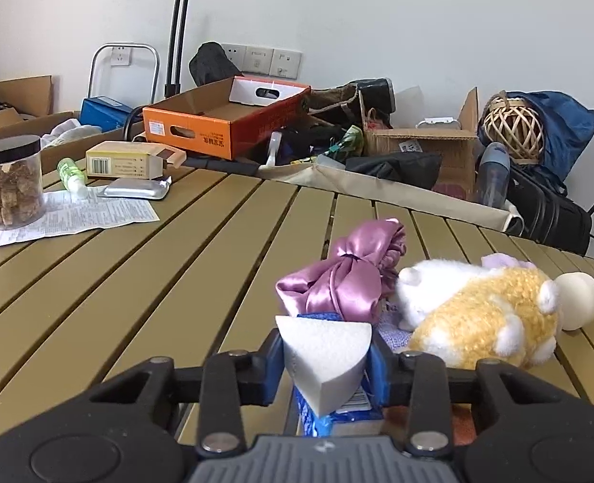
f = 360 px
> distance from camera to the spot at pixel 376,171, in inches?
about 23.0 in
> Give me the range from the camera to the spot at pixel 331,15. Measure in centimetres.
about 92.0 cm
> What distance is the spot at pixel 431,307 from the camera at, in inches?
about 8.2 in
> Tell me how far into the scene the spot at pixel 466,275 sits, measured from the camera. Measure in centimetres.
about 19.9 cm
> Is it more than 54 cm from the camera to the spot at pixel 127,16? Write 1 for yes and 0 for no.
1
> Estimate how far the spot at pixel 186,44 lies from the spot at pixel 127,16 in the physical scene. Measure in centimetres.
about 28.4 cm
